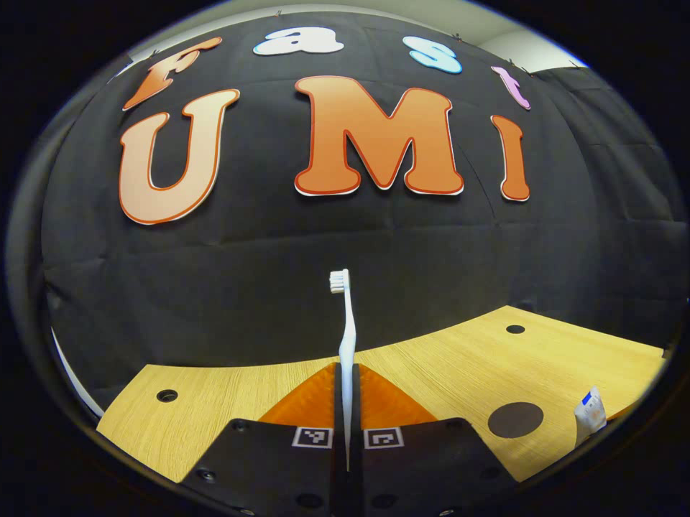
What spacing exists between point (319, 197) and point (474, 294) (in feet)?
1.635

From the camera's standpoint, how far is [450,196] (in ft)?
1.546

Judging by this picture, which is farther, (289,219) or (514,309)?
(514,309)

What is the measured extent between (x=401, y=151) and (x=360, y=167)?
101 mm

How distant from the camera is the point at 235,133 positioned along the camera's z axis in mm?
335

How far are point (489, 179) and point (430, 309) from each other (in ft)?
1.389

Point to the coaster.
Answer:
[514, 419]

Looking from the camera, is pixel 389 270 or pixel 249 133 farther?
pixel 389 270

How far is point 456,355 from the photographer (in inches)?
17.12

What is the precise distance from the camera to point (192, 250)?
0.372 metres

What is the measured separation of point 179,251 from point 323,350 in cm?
39.0

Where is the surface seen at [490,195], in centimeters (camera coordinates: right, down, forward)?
(38.6, -19.3, 50.2)

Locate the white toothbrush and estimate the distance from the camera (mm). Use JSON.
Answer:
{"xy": [349, 341], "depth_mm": 150}

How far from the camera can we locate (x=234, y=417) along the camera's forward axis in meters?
0.274

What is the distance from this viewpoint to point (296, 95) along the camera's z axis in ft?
1.118

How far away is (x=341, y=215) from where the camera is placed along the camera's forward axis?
0.426 meters

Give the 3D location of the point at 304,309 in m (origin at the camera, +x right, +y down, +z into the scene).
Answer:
(-0.082, 0.118, 0.449)

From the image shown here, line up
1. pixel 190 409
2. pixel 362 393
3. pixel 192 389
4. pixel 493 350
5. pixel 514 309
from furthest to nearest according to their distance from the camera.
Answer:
pixel 514 309, pixel 493 350, pixel 192 389, pixel 190 409, pixel 362 393

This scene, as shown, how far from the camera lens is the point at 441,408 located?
27.9 centimetres
